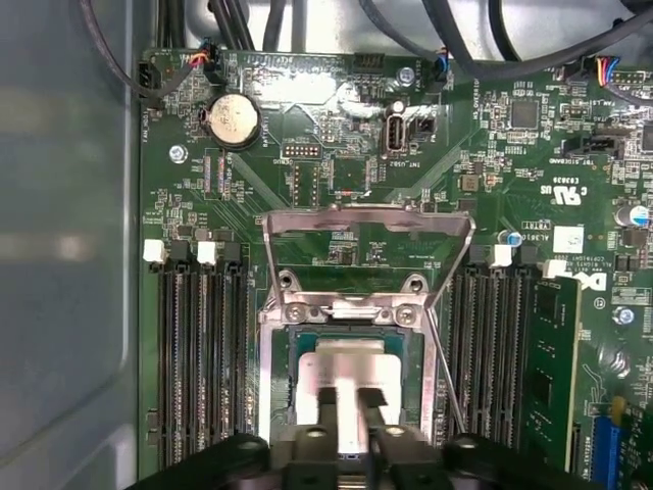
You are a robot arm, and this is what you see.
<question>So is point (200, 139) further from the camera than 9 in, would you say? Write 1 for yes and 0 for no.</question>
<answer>0</answer>
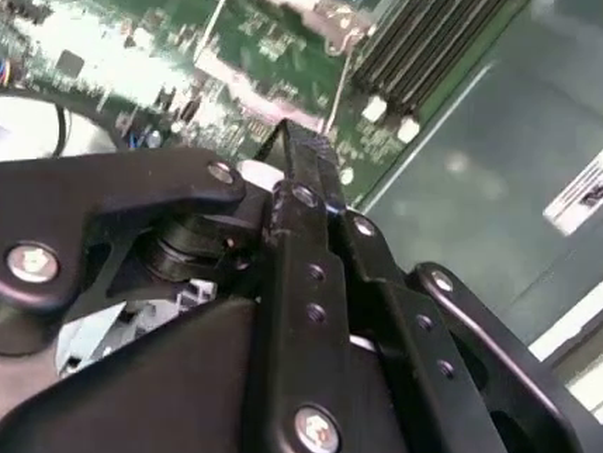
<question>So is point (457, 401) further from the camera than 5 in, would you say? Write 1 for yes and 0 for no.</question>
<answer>0</answer>
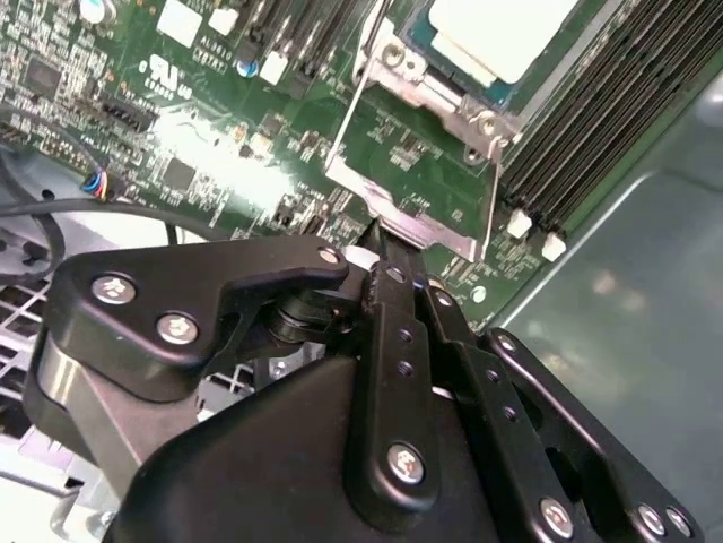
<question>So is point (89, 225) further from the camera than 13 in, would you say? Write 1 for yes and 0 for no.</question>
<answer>0</answer>
